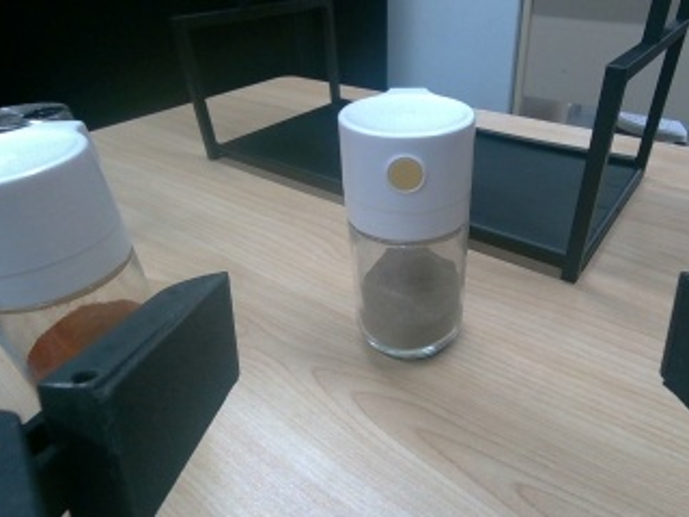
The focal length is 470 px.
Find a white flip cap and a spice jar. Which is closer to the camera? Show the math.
White flip cap: pixel (39, 233), depth ≈ 17.3 cm
Spice jar: pixel (408, 128), depth ≈ 20.5 cm
Comparison: 17.3 < 20.5
Closer: white flip cap
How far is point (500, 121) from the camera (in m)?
0.660
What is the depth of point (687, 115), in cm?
148.0
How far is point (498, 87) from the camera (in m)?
1.935
